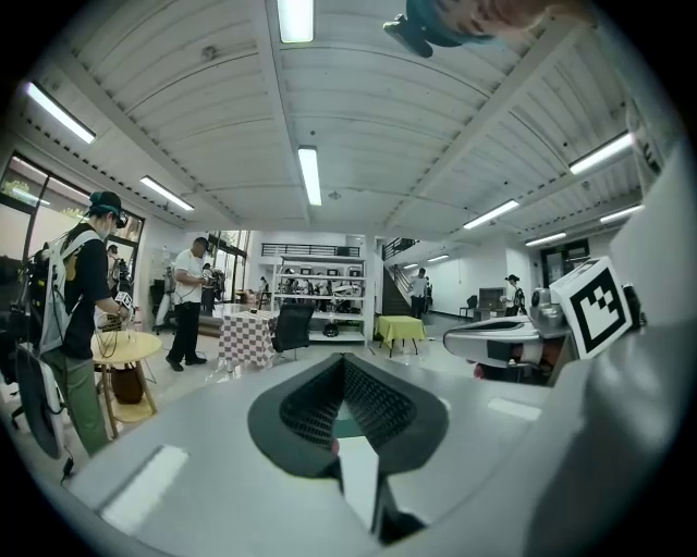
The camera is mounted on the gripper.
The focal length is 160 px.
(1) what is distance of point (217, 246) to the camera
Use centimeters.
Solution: 499 centimeters
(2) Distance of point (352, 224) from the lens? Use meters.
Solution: 4.07 meters
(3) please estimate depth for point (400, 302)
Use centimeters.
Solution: 607 centimeters
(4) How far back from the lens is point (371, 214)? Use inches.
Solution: 143 inches
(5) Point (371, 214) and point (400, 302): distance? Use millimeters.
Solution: 3776 millimeters
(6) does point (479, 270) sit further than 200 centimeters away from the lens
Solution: Yes
